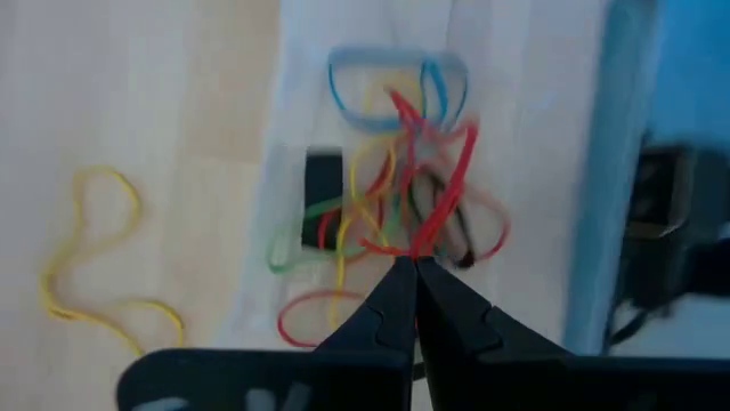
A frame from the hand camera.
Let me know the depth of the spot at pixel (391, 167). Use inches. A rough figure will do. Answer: 8in
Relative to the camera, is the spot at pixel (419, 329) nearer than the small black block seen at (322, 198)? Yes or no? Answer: yes
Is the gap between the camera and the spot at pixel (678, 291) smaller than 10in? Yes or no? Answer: yes
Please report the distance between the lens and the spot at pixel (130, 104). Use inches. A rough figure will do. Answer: 8in
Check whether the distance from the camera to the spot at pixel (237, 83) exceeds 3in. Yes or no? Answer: yes
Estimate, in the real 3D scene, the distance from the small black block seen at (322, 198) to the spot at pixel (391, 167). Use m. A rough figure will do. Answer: 0.04m
